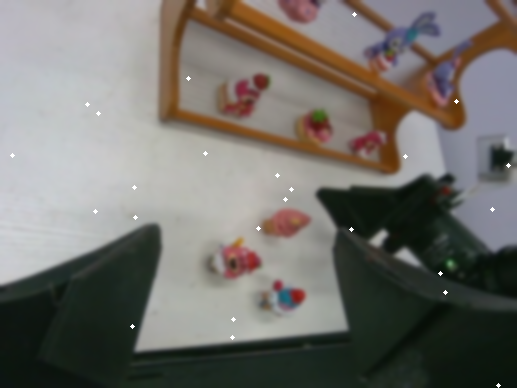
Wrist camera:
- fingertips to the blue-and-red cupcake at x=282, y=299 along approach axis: 58 mm.
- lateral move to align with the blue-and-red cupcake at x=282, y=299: Right 33 mm.
